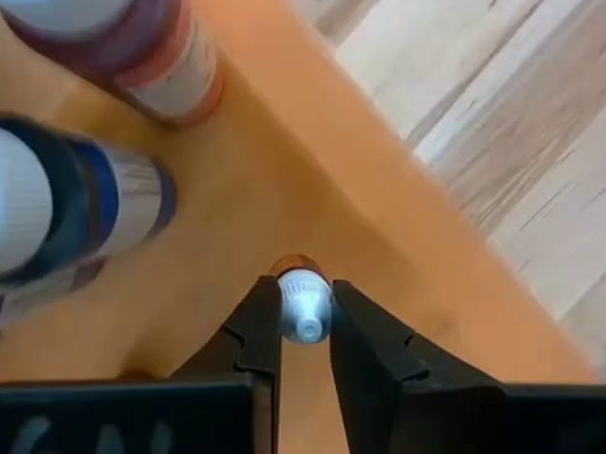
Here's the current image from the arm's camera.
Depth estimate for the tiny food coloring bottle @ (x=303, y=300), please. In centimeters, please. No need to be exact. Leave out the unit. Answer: 10
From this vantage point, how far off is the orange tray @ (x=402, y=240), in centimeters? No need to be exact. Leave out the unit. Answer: 16
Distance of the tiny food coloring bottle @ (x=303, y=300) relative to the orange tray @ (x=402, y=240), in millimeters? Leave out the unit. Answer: 76
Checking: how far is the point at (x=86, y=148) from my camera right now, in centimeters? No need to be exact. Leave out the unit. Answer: 9
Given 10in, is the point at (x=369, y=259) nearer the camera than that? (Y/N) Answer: Y
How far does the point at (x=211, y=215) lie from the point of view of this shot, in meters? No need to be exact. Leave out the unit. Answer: 0.16
